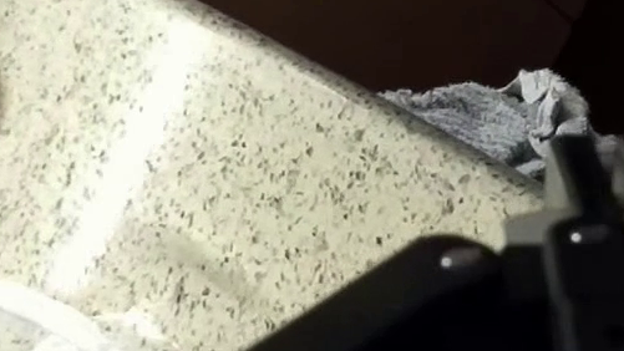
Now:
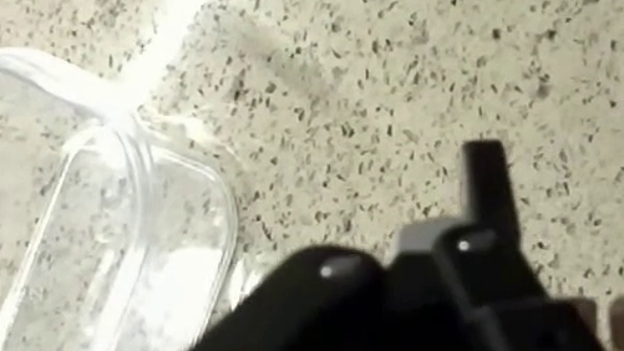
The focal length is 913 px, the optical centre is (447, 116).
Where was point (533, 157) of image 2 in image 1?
hidden
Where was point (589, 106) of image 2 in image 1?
hidden
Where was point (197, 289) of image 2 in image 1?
out of view
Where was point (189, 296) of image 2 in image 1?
out of view
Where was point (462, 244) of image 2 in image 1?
on the gripper
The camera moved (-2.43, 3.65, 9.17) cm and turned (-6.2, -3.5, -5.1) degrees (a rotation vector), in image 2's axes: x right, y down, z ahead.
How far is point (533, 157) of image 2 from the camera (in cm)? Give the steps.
In image 1: hidden, so can't triangulate
Depth ≈ 28.8 cm
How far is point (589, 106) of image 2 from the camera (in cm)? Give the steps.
In image 1: hidden, so can't triangulate
Depth ≈ 28.3 cm
